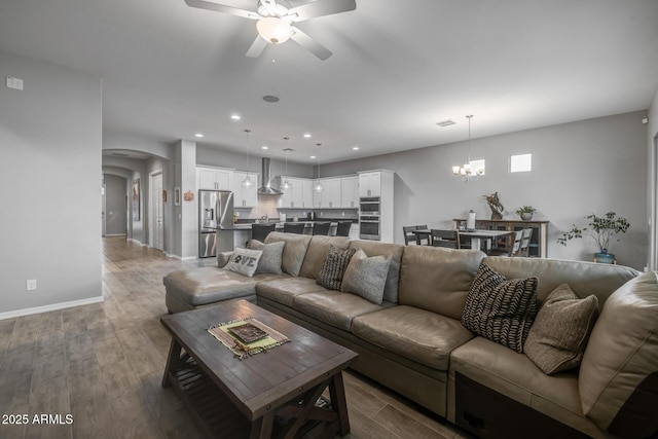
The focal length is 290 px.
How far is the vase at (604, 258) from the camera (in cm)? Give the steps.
Opposite edges: (593, 257), (615, 259)
Physical size ≈ 35.4 cm
Size in the image = √((615 - 593)² + (259 - 257)²) = 22 px
Depth = focal length × physical size / size in the image = 290 × 35.4 / 22 = 466.6 cm
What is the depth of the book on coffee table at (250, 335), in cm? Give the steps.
Opposite edges: (228, 328), (268, 335)
Physical size ≈ 24.5 cm
Size in the image = √((268 - 228)² + (335 - 328)²) = 41 px
Depth = focal length × physical size / size in the image = 290 × 24.5 / 41 = 173.3 cm
